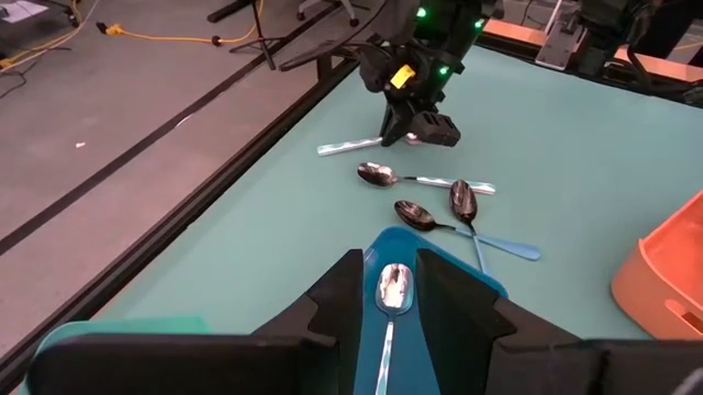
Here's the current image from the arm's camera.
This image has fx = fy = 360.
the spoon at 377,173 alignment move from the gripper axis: right 1.8 cm / down 7.0 cm
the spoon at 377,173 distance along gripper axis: 35.3 cm
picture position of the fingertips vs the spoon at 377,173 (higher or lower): lower
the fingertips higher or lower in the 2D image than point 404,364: higher
